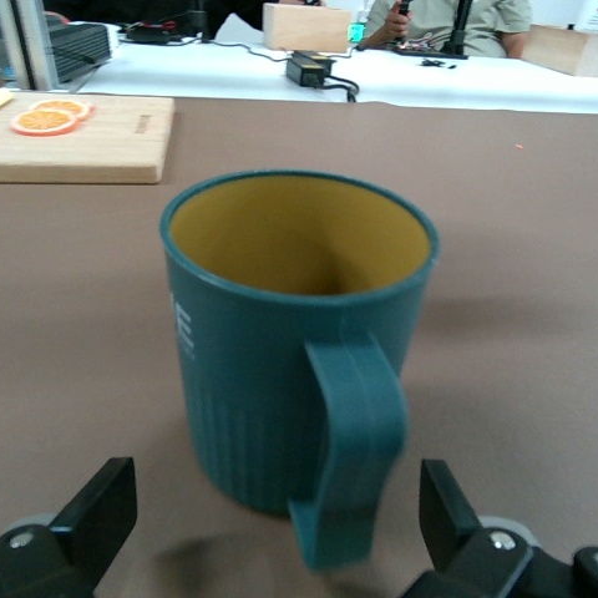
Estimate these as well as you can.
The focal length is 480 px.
[request] For a student exercise: find the displacement, in the gripper frame, from the fingertips to the cup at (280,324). Measure in mm.
[reply] right by 4 mm, then up by 61 mm, then back by 40 mm
